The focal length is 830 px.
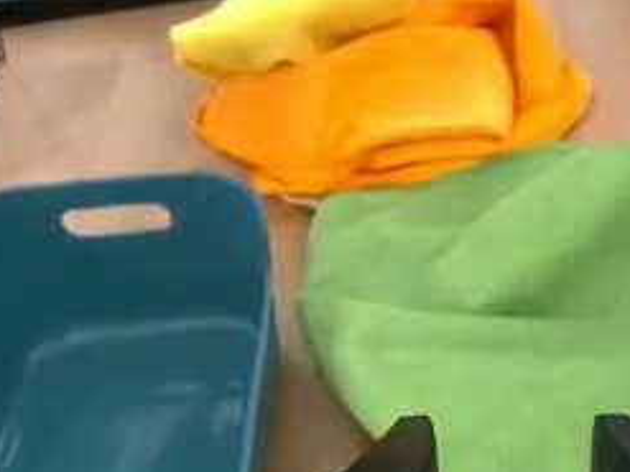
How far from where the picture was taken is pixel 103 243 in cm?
38.6

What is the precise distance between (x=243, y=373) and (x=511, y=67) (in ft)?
0.76

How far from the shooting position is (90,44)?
633mm

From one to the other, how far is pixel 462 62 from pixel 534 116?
49 mm

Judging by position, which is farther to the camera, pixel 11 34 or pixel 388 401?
pixel 11 34

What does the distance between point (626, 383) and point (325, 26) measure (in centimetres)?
25.1

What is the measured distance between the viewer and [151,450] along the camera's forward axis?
36.0 centimetres

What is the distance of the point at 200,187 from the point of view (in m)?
0.36

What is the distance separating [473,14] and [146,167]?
8.24 inches

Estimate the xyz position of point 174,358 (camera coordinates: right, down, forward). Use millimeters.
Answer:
(-64, 58, 395)

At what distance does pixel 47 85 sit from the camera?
0.60 metres

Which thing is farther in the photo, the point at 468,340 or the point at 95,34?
the point at 95,34

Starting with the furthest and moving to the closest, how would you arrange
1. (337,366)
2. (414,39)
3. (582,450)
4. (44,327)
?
1. (414,39)
2. (44,327)
3. (337,366)
4. (582,450)

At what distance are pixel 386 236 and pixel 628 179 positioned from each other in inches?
4.56

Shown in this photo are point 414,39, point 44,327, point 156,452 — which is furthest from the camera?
point 414,39

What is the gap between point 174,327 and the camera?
0.41 m

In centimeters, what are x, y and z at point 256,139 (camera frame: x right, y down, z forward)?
(-3.0, -5.3, 47.8)

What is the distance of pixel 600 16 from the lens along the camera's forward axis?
0.55 m

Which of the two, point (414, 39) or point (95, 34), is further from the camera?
point (95, 34)

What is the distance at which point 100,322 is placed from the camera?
411 mm

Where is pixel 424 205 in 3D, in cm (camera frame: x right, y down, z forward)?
(5.7, -1.5, 42.2)

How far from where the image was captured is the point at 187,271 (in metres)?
0.39

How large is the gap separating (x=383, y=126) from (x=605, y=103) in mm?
143
